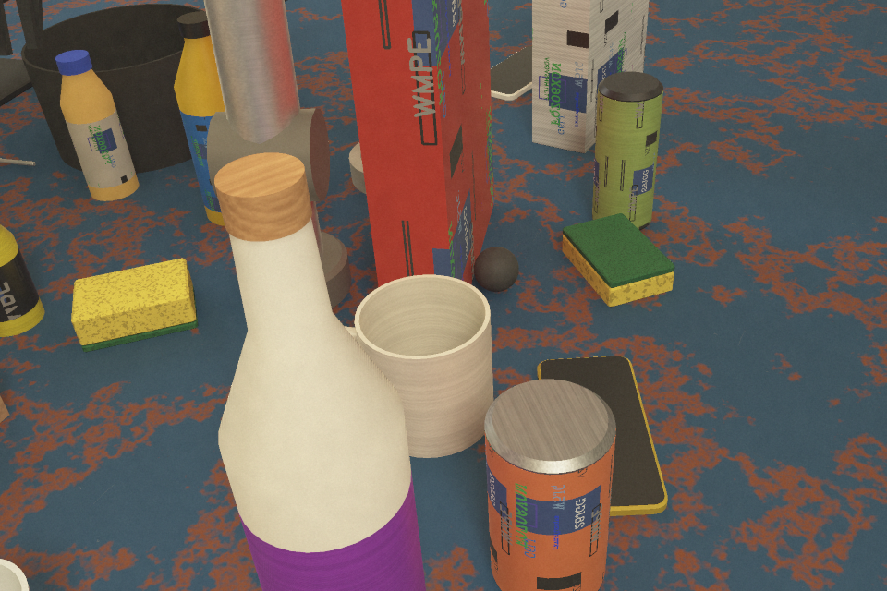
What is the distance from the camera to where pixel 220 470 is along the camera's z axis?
598 mm

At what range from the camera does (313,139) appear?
655 millimetres

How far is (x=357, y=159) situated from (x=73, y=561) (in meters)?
0.48

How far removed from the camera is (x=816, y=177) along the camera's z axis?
2.795ft

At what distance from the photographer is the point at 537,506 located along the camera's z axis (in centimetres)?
44.0

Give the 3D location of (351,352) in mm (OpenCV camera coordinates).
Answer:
(-35, 22, 340)

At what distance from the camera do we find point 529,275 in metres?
0.75

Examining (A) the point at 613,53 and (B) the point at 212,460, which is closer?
(B) the point at 212,460

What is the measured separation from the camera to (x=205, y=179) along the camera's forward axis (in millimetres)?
822

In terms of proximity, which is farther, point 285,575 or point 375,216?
point 375,216

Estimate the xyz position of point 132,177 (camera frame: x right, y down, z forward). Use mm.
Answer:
(-316, -120, 907)

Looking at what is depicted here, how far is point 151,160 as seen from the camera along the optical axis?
0.94 meters

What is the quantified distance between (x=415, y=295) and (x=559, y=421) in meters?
0.20

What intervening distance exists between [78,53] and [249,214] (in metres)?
0.65

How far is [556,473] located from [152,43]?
33.09 inches

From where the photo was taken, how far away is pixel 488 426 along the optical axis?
44.9 cm

